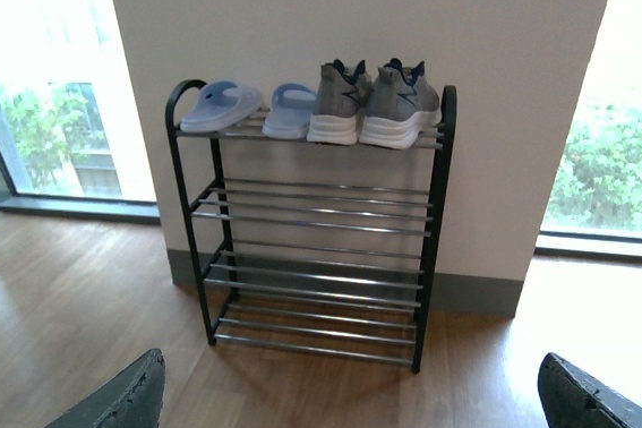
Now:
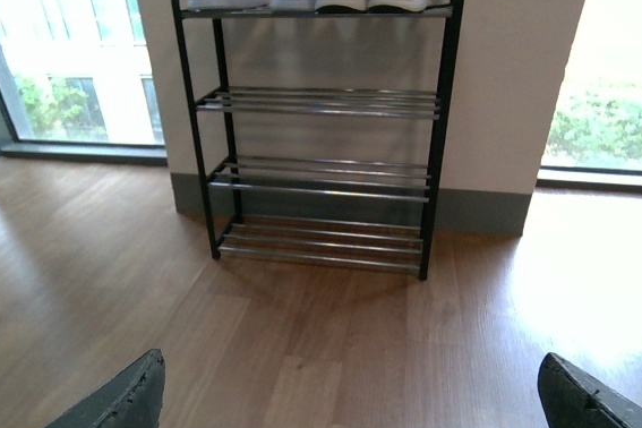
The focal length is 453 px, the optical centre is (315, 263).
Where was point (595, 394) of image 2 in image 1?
on the gripper
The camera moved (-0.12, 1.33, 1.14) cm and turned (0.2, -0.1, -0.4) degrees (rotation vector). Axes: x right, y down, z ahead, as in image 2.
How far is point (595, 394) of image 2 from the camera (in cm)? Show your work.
In image 1: it moves with the camera, so can't triangulate
Depth by eye ≈ 8.2 cm
